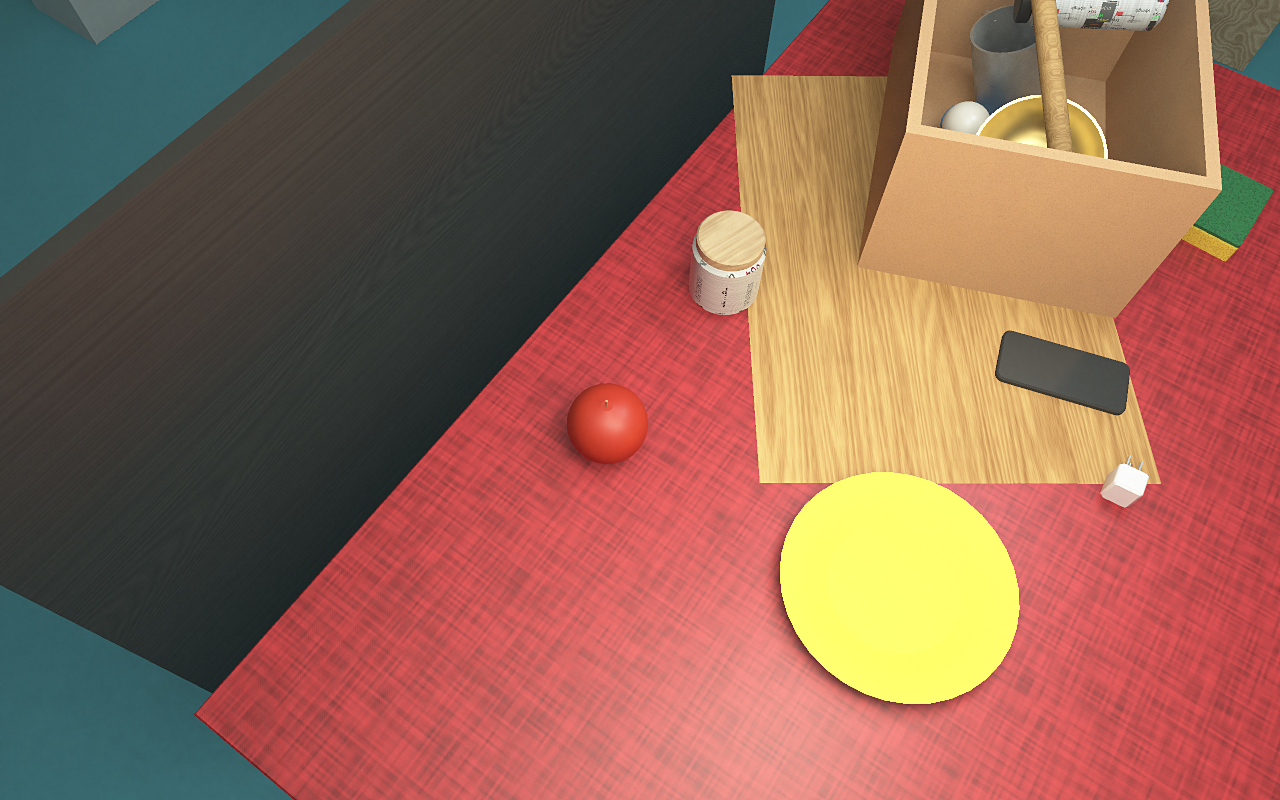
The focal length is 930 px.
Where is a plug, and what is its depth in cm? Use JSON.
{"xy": [1125, 484], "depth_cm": 93.8}
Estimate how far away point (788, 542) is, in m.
0.923
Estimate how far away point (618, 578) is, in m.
0.925
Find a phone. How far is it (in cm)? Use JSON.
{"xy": [1063, 372], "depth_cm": 103.4}
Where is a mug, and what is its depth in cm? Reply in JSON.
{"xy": [1003, 69], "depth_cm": 111.6}
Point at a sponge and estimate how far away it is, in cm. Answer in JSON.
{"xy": [1229, 215], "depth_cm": 111.2}
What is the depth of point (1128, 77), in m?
1.172
